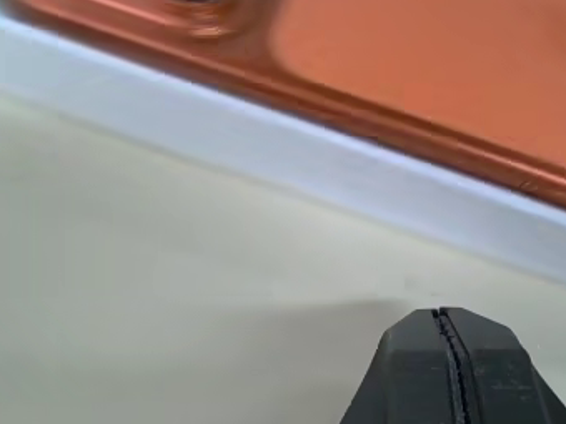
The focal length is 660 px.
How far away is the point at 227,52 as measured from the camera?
0.11 metres

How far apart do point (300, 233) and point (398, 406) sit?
0.06 m

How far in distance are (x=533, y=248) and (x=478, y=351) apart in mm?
49

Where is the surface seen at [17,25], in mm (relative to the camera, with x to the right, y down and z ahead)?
(-42, -30, 116)

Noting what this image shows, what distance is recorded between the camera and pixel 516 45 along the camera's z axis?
4.69 inches

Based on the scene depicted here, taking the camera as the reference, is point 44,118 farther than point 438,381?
Yes

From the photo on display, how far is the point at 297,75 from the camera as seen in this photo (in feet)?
0.36

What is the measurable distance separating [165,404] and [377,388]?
0.04 m

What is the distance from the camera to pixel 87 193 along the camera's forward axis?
0.12 metres

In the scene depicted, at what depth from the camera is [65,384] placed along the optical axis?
0.346 feet

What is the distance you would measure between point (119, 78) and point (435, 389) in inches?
3.06

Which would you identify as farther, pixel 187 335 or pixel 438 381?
pixel 187 335

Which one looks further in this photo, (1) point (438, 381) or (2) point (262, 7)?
(2) point (262, 7)

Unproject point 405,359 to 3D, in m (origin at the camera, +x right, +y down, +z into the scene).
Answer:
(0.014, 0.017, 0.072)

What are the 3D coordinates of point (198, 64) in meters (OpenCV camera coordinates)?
(-0.013, -0.024, 0.112)

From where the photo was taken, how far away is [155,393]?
105 millimetres

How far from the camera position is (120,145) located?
0.425 feet

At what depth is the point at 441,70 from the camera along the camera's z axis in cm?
11.4

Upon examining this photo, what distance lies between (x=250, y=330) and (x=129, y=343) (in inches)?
0.78

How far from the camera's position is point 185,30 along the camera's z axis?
0.11 metres

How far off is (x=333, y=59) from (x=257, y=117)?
1.6 centimetres
